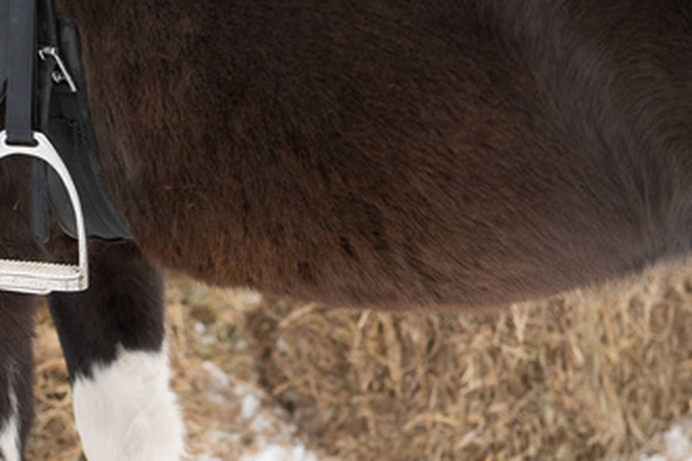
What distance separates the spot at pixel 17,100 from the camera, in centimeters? Close to 139.7 cm.
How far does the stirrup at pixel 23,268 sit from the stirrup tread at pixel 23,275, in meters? Close to 0.011 m.
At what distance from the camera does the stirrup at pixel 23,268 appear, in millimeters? Around 1463 mm.
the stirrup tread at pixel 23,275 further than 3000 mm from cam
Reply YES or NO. NO.
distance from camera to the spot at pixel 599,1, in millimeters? I'd estimate 1197 mm.
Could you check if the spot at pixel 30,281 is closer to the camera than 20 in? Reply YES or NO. NO.
